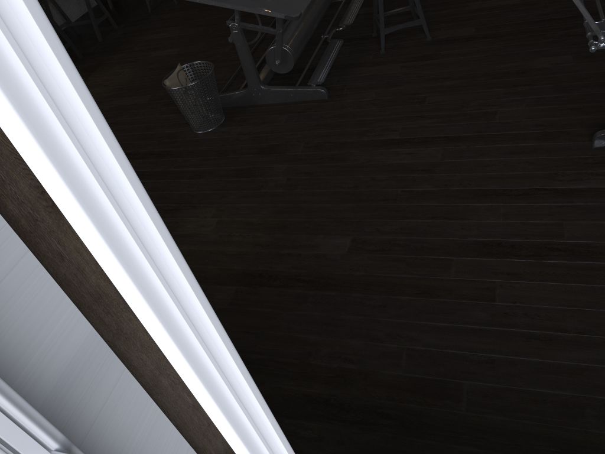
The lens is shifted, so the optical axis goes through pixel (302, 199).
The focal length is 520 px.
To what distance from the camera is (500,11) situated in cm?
377

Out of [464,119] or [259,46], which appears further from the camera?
[259,46]

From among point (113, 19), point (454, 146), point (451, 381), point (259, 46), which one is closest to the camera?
point (451, 381)

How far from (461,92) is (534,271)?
4.64 feet

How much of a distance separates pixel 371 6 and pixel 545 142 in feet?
7.96

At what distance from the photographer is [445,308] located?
1963 mm

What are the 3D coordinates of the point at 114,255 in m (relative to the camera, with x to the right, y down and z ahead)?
(-0.08, 0.02, 0.21)

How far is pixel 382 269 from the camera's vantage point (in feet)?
7.18

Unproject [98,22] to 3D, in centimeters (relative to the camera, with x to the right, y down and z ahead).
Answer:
(-220, -191, 564)

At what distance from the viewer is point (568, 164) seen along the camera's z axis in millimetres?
2389

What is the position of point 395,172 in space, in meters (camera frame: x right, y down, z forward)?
(0.47, -0.14, 2.67)

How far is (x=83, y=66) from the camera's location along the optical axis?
5.19 m

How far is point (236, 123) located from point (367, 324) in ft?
6.25

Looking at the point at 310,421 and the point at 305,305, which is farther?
the point at 305,305

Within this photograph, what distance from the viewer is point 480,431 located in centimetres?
160

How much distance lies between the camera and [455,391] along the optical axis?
1716mm

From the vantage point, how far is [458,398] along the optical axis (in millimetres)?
1693

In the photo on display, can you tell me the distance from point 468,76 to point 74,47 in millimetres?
4037

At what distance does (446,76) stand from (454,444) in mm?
2297

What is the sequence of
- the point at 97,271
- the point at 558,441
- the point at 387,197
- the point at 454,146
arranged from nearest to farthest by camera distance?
1. the point at 97,271
2. the point at 558,441
3. the point at 387,197
4. the point at 454,146

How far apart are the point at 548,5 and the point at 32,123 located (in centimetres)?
414

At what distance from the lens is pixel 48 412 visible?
638 millimetres

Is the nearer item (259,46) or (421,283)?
(421,283)
